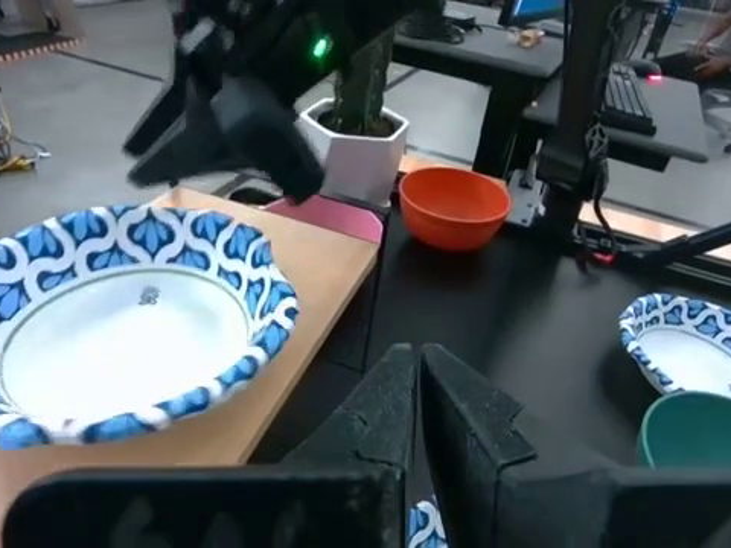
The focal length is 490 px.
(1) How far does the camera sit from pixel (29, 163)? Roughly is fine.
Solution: The depth is 2435 millimetres.
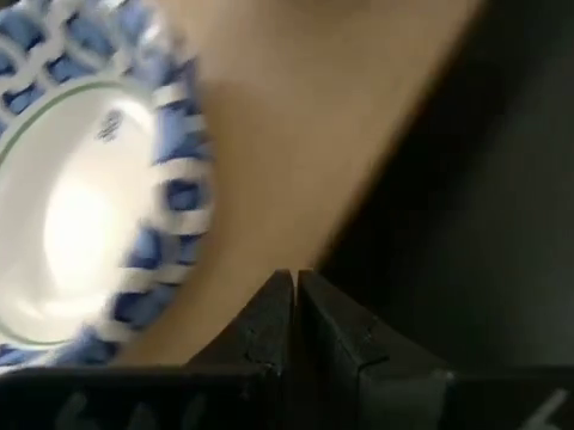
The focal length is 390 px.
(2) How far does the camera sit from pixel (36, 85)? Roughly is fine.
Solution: The depth is 197 millimetres.
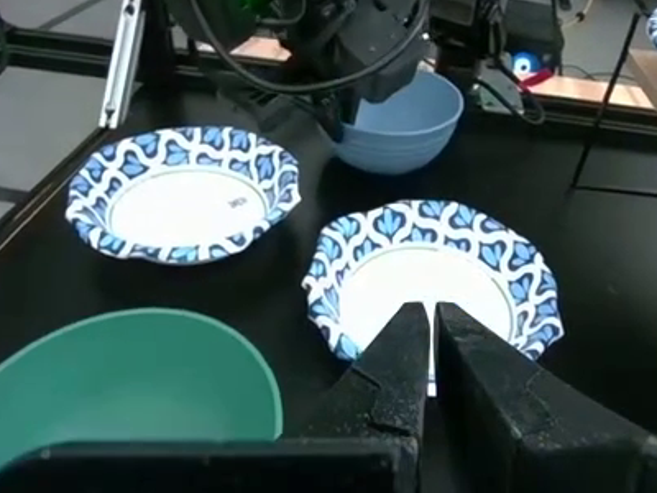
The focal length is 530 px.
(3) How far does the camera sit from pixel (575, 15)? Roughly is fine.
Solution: The depth is 3758 millimetres.
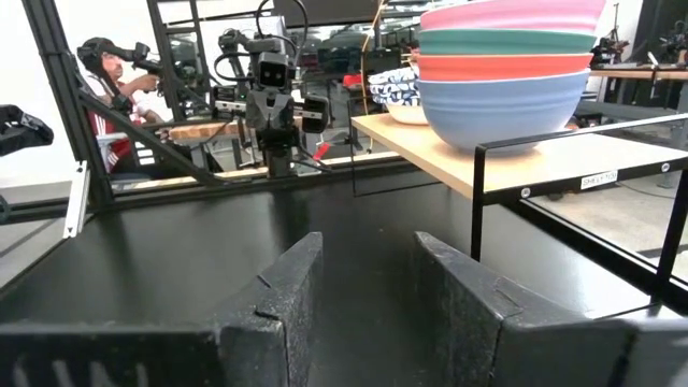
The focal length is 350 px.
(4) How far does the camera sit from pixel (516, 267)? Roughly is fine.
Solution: The depth is 408 millimetres.
